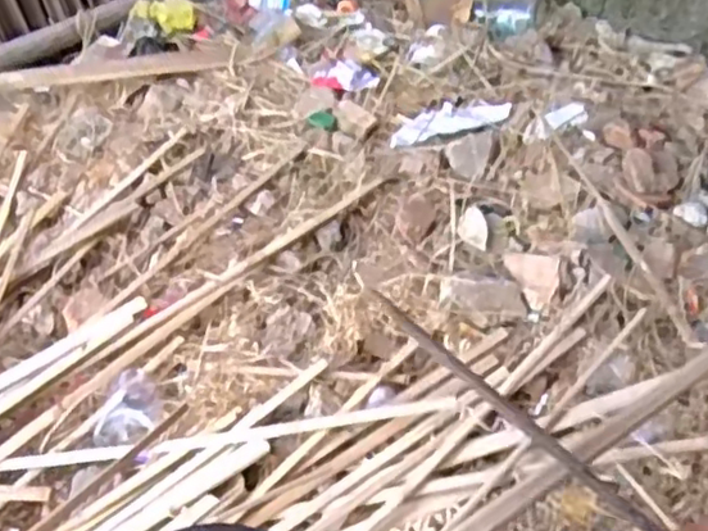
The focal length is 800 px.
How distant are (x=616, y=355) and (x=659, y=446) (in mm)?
118

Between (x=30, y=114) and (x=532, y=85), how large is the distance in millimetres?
843

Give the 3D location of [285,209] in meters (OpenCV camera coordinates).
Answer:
(-0.097, -0.080, 1.155)

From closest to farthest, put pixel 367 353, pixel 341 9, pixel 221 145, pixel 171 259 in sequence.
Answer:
pixel 367 353, pixel 171 259, pixel 221 145, pixel 341 9

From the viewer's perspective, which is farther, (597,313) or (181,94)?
(181,94)

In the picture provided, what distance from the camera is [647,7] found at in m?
1.348

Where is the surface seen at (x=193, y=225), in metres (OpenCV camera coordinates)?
(-0.230, -0.058, 1.166)

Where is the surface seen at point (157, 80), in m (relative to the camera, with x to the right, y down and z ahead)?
(-0.342, -0.324, 1.431)

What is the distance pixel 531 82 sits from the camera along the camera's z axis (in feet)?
4.343

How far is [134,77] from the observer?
143.9 centimetres

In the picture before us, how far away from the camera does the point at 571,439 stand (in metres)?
0.882

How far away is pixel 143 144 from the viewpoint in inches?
51.00

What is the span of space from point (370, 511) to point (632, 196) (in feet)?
1.864

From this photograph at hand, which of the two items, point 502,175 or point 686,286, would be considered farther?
point 502,175

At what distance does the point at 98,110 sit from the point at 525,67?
0.724 m

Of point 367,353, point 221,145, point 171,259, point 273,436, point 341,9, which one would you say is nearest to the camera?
point 273,436

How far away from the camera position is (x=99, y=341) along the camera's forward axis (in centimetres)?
100.3

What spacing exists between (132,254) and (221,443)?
35.6 centimetres

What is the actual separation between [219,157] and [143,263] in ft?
0.745

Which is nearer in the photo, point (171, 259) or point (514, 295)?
point (514, 295)

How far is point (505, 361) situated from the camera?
36.30 inches

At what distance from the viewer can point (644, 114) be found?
3.992 ft

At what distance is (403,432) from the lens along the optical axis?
35.05 inches
